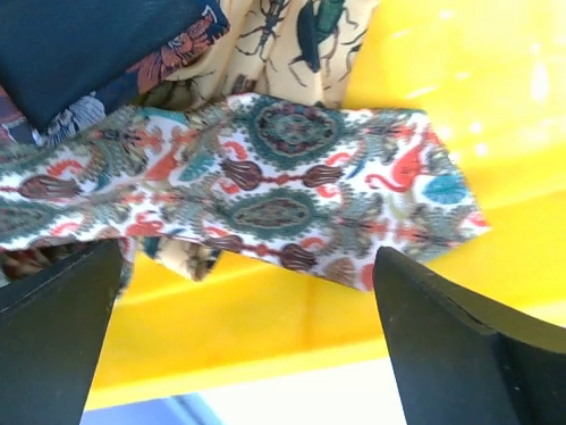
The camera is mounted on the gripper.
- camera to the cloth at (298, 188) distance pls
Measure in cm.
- 18.1 centimetres.
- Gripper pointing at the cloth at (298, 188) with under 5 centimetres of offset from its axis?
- Yep.
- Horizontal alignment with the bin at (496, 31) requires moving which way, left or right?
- Right.
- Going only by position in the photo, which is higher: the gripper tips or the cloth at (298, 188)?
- The cloth at (298, 188).
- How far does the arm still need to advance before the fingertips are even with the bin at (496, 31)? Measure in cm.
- 6.6 centimetres.
